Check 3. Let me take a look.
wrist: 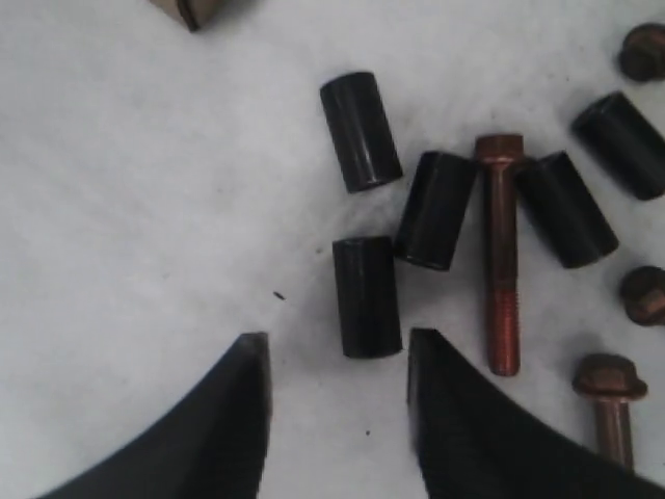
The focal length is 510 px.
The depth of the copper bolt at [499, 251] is 6.7 in.
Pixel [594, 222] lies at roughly 6.6 in from the camera.
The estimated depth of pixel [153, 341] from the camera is 6.4 in.
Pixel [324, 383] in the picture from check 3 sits 6.7 in from the camera.
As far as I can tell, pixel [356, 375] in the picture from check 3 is 6.7 in from the camera.
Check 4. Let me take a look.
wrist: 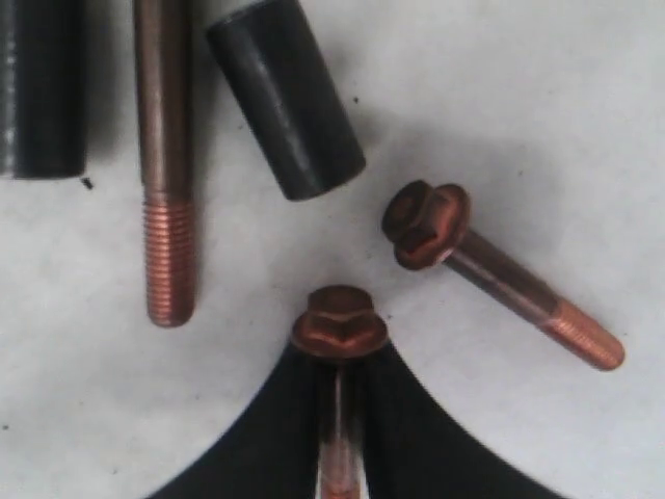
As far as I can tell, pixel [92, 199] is 4.3 in from the camera.
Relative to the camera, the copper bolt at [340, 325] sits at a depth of 4.2 in.
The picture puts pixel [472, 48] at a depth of 4.6 in.
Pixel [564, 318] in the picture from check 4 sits 4.9 in from the camera.
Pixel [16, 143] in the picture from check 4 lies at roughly 3.4 in from the camera.
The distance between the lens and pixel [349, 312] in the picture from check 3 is 6.3 in.
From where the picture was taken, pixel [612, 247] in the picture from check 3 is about 6.6 in away.
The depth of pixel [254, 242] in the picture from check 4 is 4.7 in.
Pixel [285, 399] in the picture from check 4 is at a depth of 3.4 in.
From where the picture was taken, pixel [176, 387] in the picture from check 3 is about 6.4 in away.
